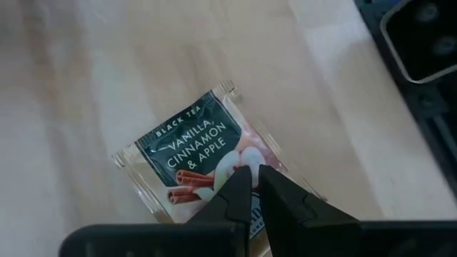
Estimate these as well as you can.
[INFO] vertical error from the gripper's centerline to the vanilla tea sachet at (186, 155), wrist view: up 1.1 centimetres
